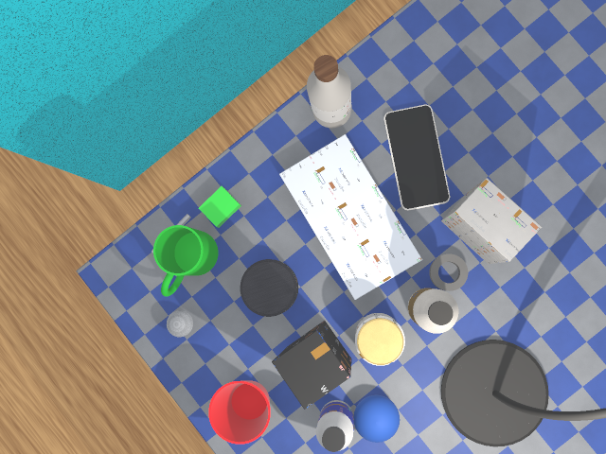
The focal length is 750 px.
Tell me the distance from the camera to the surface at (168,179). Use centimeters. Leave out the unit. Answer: 198.2
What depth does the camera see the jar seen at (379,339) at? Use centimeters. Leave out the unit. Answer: 101.9
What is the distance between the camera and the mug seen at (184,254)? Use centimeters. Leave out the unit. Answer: 115.4
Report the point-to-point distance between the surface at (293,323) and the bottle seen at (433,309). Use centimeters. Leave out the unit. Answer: 26.9
